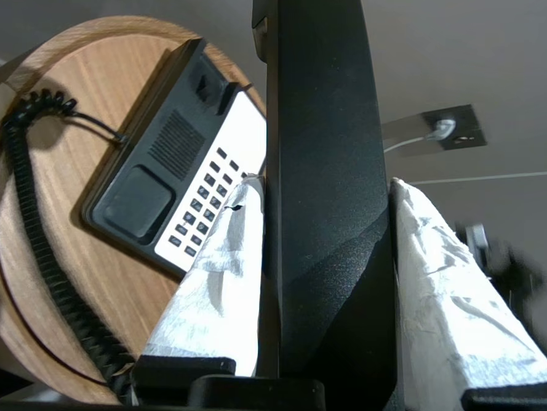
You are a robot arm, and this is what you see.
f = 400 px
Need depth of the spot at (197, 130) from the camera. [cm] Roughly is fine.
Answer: Approx. 41cm
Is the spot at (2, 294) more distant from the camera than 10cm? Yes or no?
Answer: Yes
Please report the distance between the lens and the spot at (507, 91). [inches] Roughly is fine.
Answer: Approx. 26in
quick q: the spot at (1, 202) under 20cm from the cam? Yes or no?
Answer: No
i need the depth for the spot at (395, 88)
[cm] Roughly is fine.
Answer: Approx. 67cm
